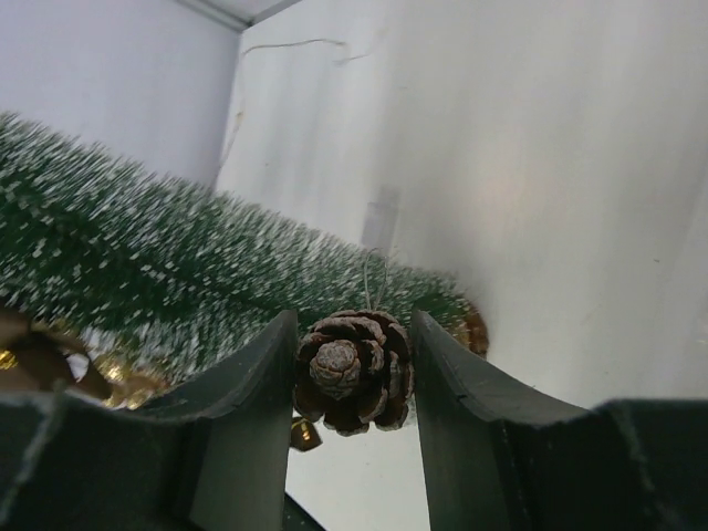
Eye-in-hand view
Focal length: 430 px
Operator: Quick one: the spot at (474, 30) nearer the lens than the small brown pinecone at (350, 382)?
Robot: No
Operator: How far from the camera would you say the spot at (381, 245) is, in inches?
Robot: 19.5 inches
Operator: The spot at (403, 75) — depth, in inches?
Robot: 19.7 inches
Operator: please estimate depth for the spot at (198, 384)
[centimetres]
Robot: 8.2 centimetres
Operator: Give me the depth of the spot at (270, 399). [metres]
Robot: 0.074 metres
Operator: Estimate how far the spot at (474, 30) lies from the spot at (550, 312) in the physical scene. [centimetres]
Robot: 28.6 centimetres
